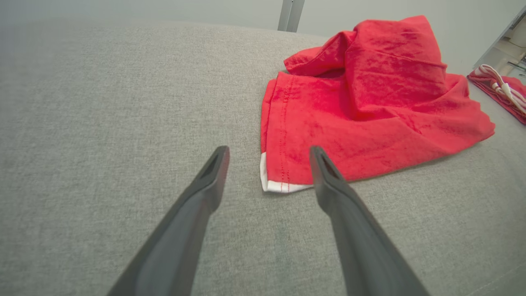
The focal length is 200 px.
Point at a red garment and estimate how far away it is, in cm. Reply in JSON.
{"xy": [367, 101], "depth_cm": 21.0}
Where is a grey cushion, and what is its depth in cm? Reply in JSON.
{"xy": [130, 95], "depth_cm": 19.1}
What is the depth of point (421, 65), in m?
0.21
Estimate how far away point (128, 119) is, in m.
0.17
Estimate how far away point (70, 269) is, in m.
0.11
